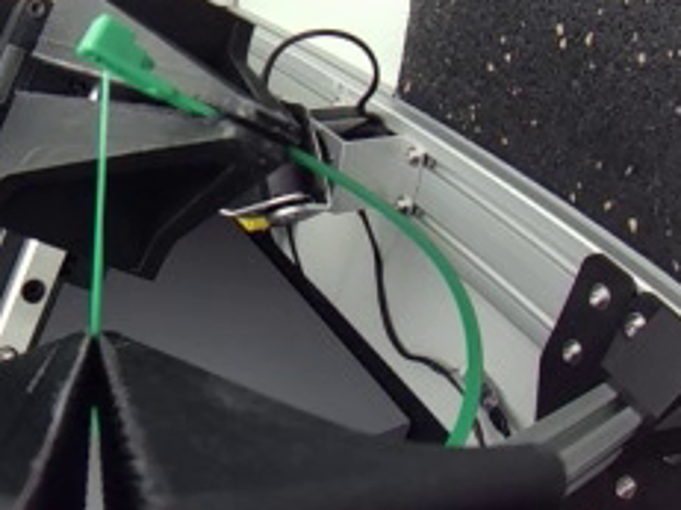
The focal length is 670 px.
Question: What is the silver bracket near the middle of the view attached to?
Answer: The silver metal rail

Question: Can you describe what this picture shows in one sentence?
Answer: A green plastic strap that looks like a cable tie curves over black gripper parts, in front of a silver metal frame with bolts and black cables.

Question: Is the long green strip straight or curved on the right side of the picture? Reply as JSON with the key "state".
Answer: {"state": "curved"}

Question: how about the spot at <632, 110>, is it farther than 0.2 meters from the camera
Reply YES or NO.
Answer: YES

